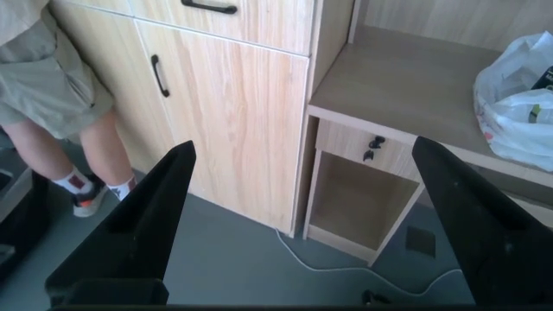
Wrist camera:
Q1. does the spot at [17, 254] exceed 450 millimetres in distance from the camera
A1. yep

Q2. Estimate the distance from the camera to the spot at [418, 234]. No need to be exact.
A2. 1045 millimetres

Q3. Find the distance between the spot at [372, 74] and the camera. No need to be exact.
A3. 667 millimetres

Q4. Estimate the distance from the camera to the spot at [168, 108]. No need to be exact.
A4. 789 millimetres

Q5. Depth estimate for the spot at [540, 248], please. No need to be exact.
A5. 72 millimetres

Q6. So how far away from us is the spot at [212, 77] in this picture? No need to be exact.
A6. 646 millimetres

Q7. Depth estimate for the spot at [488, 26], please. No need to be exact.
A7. 709 millimetres

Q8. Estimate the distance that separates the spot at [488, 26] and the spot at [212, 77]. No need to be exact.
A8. 697 millimetres

